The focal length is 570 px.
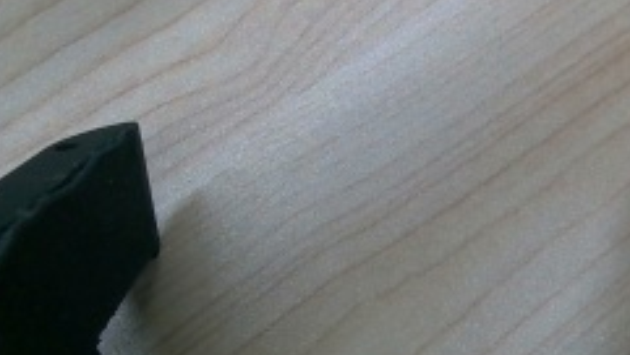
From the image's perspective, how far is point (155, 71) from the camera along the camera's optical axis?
11.3cm

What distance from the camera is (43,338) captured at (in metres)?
0.066

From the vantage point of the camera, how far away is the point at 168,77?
112mm

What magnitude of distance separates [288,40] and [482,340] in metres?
0.066

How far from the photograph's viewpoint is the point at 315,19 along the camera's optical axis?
4.47 inches

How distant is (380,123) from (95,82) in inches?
2.16

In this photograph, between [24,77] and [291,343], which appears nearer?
[291,343]

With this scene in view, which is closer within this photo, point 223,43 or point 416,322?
point 416,322

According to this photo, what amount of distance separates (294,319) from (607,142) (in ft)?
0.211

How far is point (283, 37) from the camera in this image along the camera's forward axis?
11.3 cm

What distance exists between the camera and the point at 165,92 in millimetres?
111

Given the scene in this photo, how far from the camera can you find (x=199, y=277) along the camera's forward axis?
0.098 meters

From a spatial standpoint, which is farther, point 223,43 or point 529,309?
point 223,43

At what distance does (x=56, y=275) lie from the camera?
0.068 metres

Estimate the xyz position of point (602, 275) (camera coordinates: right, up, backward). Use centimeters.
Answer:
(4.9, -1.7, -9.1)

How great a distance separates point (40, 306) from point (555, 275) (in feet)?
0.244

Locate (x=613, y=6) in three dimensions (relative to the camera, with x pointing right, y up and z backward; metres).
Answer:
(0.061, 0.035, -0.108)

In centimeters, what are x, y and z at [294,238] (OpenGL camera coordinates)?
(-0.3, -1.0, -9.8)

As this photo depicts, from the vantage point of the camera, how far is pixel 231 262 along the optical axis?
0.098 m

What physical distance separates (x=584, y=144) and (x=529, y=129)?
0.034 feet
